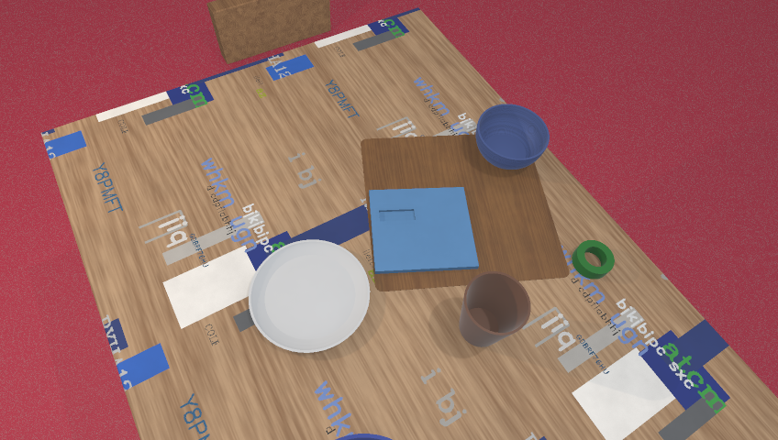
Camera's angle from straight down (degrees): 30°
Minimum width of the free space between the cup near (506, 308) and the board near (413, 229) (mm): 54 millimeters
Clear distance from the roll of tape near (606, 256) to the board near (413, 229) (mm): 142 millimeters
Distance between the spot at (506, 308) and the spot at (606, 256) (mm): 188 millimeters
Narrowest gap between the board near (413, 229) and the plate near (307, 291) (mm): 14 millimeters
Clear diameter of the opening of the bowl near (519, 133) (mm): 108 millimeters
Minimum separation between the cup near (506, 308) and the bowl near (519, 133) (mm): 213 millimeters
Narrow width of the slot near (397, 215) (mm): 19 millimeters
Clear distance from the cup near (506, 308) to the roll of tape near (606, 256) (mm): 143 millimeters
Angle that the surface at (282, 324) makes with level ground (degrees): 1°
